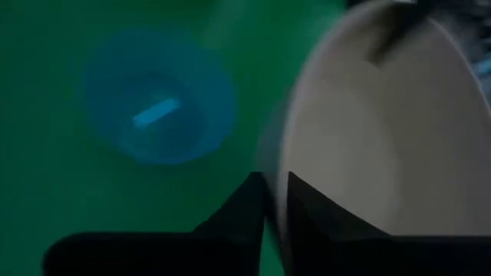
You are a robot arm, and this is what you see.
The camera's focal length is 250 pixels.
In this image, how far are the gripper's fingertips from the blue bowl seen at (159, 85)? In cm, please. I'd put it at 17.2 centimetres.
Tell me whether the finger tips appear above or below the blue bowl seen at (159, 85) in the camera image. The finger tips appear below the blue bowl seen at (159, 85) in the camera image.
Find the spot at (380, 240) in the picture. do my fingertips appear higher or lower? The fingertips are higher in the picture.
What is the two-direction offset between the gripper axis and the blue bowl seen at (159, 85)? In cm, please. Shift 9.4 centimetres to the left and 2.0 centimetres up.
